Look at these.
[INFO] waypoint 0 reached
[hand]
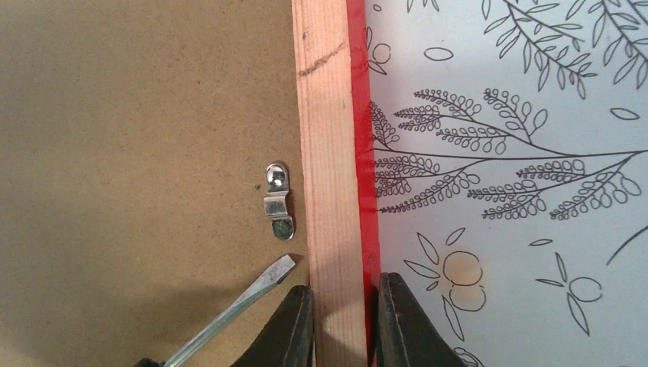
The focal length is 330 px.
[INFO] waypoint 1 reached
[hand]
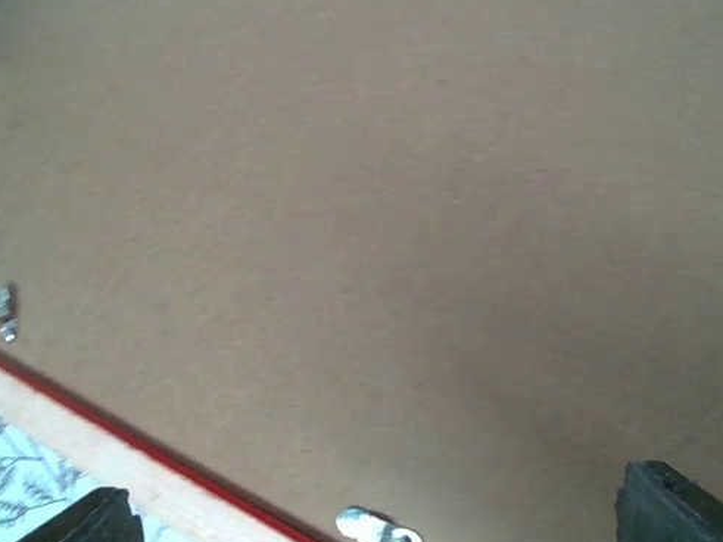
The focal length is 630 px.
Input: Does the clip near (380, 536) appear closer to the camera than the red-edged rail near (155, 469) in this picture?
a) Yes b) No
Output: a
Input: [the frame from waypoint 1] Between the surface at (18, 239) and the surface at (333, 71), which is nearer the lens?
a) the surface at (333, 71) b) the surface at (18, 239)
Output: a
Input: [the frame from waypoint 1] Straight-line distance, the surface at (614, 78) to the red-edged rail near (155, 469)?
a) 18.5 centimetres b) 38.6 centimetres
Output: a
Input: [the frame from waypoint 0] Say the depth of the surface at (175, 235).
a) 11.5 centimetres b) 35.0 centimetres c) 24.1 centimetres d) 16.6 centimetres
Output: a
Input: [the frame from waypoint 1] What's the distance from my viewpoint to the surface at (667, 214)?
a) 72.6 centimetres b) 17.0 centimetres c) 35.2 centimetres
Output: b
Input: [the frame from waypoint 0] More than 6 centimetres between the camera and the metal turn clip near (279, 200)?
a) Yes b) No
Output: a
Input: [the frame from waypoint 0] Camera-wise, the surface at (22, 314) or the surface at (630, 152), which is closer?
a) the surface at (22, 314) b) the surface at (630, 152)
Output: b
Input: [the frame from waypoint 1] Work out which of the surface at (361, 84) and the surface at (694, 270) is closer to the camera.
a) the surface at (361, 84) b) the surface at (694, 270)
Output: b
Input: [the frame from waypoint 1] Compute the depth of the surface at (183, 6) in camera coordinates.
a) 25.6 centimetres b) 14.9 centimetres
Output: a
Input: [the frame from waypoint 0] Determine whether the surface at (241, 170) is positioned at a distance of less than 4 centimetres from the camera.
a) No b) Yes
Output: a
